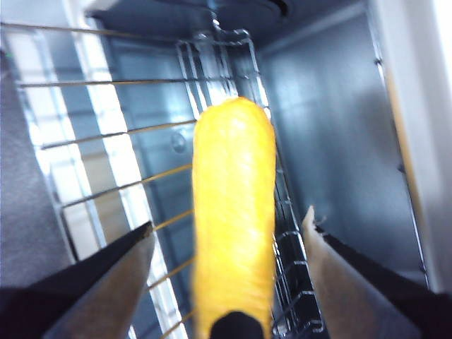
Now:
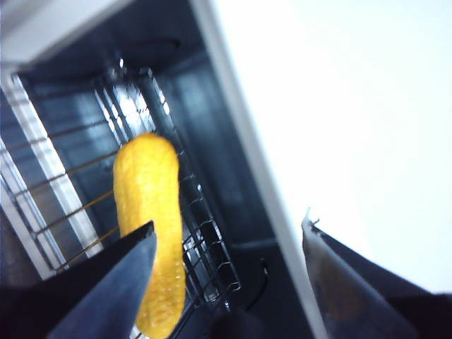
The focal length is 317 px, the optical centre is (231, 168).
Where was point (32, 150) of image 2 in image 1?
[92, 104]
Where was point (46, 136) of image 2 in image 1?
[114, 94]
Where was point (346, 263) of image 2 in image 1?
on the gripper
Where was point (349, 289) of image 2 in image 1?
on the gripper
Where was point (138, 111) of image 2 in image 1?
[223, 90]
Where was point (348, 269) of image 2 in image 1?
on the gripper
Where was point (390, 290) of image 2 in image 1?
on the gripper
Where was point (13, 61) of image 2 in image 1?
out of view
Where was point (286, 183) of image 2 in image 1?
out of view
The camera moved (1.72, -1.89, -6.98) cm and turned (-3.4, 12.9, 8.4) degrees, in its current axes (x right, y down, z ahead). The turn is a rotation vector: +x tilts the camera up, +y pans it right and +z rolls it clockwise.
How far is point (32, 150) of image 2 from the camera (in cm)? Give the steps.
Same point in image 1: (92, 104)
Lens distortion: small
With the camera's turn undone = (92, 104) rotated by (3.4, -12.9, -8.4) degrees = (-18, 104)
Disparity in x = -18 − 32 = -50 px
Pixels from centre = -18 − 231 = -249 px
Depth = (focal length × move right − pixels from centre × move ahead) / disparity = (317 × 1.72 − (-249) × (-6.98)) / (-50) = (545.24 − 1738.02) / (-50) = -1192.78 / (-50) = 23.9 cm
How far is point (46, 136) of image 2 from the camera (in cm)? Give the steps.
Same point in image 1: (114, 94)
Lens distortion: small
With the camera's turn undone = (114, 94) rotated by (3.4, -12.9, -8.4) degrees = (8, 89)
Disparity in y = 89 − 136 = -47 px
Pixels from centre = 89 − 168 = -79 px
Depth = (focal length × move down − pixels from centre × move ahead) / disparity = (317 × (-1.89) − (-79) × (-6.98)) / (-47) = (-599.13 − 551.42) / (-47) = -1150.55 / (-47) = 24.5 cm
